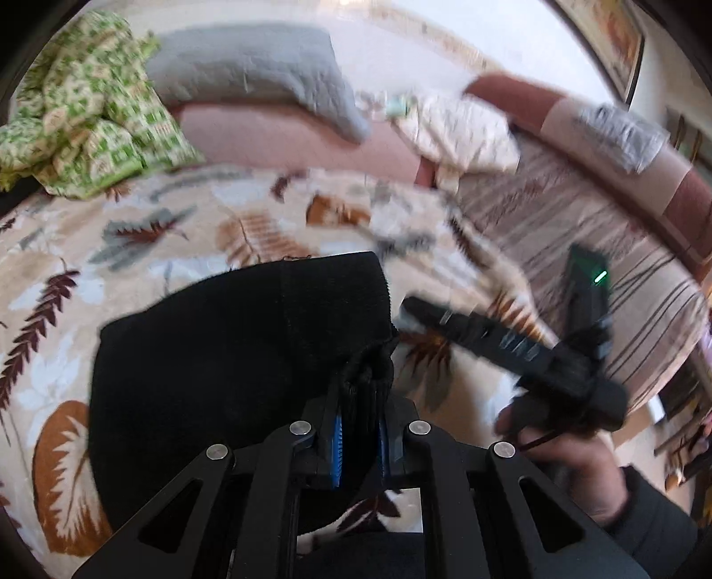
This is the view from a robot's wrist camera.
What depth would a depth sensor at the camera report for the surface at <426, 411>? No need to be exact.

I'd estimate 9 inches.

How far off is the surface at <332, 152> from whoever took this picture? No need to be exact.

The surface at <332, 152> sits about 23 inches away.

Which of the surface at <483, 288> and the surface at <404, 411> is at the front, depth-wise?

Going with the surface at <404, 411>.

Camera distance of the surface at <329, 438>? No need to be exact.

It's roughly 3 inches from the lens.

Do you think the surface at <531, 357> or the surface at <389, 511> is closer to the camera?

The surface at <531, 357> is the nearer one.

